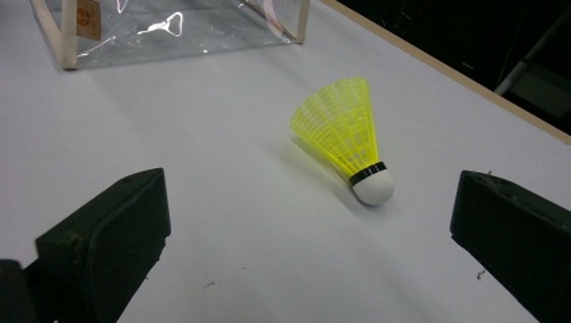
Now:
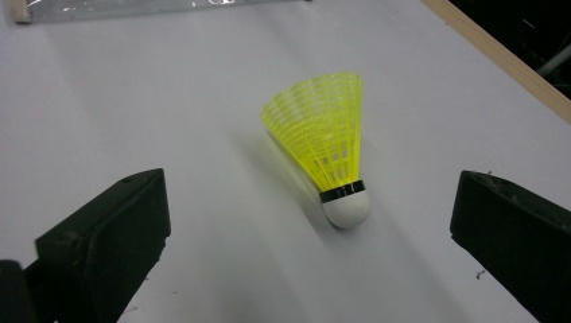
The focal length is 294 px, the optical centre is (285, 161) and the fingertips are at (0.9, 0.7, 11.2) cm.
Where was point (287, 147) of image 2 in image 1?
[317, 143]
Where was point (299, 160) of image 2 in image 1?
[328, 153]
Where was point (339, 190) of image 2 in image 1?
[366, 170]
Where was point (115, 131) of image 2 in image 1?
[162, 145]
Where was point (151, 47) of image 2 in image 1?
[181, 82]
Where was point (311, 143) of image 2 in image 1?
[339, 134]
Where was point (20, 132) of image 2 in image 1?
[82, 149]
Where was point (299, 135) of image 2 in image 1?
[328, 129]
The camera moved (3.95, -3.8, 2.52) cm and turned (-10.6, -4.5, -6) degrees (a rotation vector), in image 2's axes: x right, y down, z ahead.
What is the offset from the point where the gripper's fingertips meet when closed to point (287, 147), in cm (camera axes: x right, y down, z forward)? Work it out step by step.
Match in image 1: (317, 143)
Lens distortion: small
With the camera's turn undone = (317, 143) rotated by (10.6, 4.5, 6) degrees = (347, 92)
Parallax in x = 347 − 287 = 60 px
Pixels from centre = 347 − 285 = 62 px
Depth = (focal length × move right − pixels from centre × move ahead) ÷ parallax = (294 × 3.95 − 62 × 2.52) ÷ 60 = (1161.3 − 156.24) ÷ 60 = 1005.06 ÷ 60 = 16.8 cm
Right of the camera = (x − centre x) × depth ÷ focal length = (287 − 285) × 16.8 ÷ 294 = 0.1 cm
Down from the camera = (y − centre y) × depth ÷ focal length = (147 − 161) × 16.8 ÷ 294 = -0.8 cm
From the fingertips = (right, down, depth) − fingertips = (0.1, -0.8, 16.8) − (0.9, 0.7, 11.2) = (-0.8, -1.5, 5.6) cm
If I closed now, would that point be between the fingertips? no
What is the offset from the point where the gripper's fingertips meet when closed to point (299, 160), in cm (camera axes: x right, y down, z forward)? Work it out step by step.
Match in image 1: (328, 153)
Lens distortion: small
With the camera's turn undone = (328, 153) rotated by (10.6, 4.5, 6) degrees = (357, 103)
Parallax in x = 357 − 299 = 58 px
Pixels from centre = 357 − 285 = 72 px
Depth = (focal length × move right − pixels from centre × move ahead) ÷ parallax = (294 × 3.95 − 72 × 2.52) ÷ 58 = (1161.3 − 181.44) ÷ 58 = 979.86 ÷ 58 = 16.9 cm
Right of the camera = (x − centre x) × depth ÷ focal length = (299 − 285) × 16.9 ÷ 294 = 0.8 cm
Down from the camera = (y − centre y) × depth ÷ focal length = (160 − 161) × 16.9 ÷ 294 = -0.1 cm
From the fingertips = (right, down, depth) − fingertips = (0.8, -0.1, 16.9) − (0.9, 0.7, 11.2) = (-0.1, -0.8, 5.7) cm
If I closed now, would that point be between the fingertips? no
